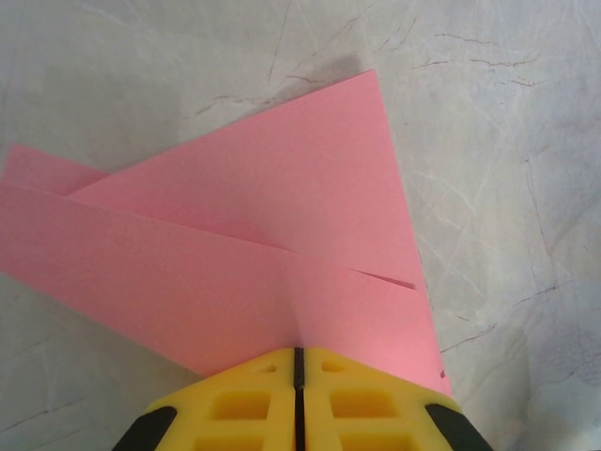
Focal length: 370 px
Q: How far does the folded paper at column 263, row 235 lie from the point of view of this shot, in centimeters?
A: 8.2 centimeters.
Q: What depth does the camera see the point at column 384, row 217 at, in centimeters?
A: 9.6 centimeters.
Q: whether the point at column 200, row 305 is farther from the viewer than the point at column 373, row 308
A: No.
Q: Estimate how far from the lens the point at column 361, row 114 is. Report lengths in centimeters.
A: 8.7 centimeters.
